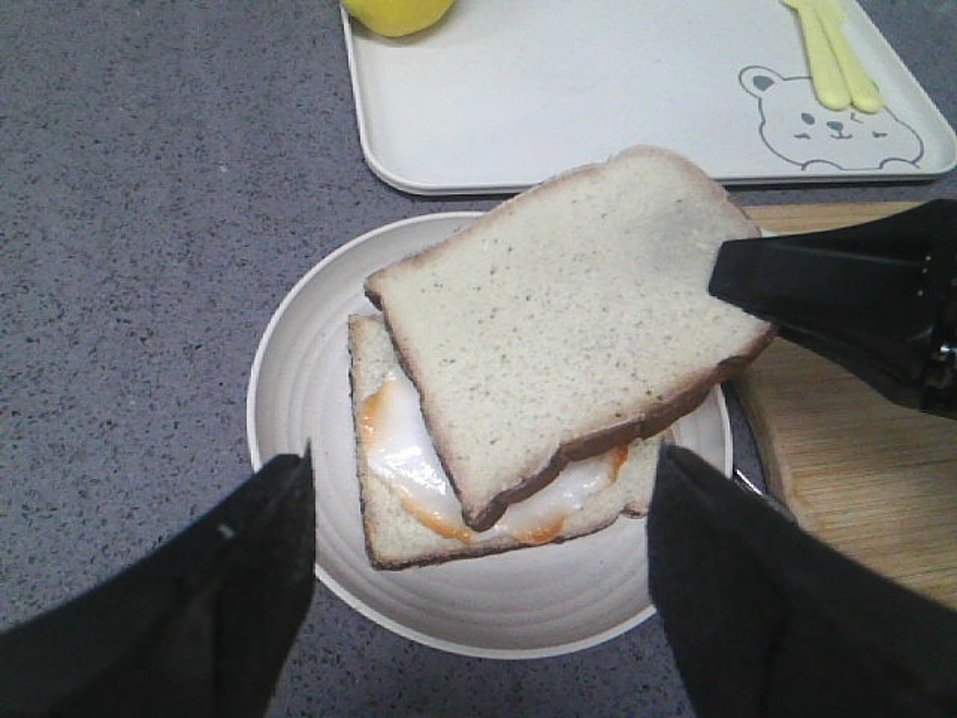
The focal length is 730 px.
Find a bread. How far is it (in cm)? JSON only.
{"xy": [559, 329], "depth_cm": 26.0}
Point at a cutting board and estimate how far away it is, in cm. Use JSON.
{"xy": [862, 467], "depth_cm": 32.5}
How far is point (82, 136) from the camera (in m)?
0.379
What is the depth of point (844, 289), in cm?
23.6
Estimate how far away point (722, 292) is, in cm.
25.9
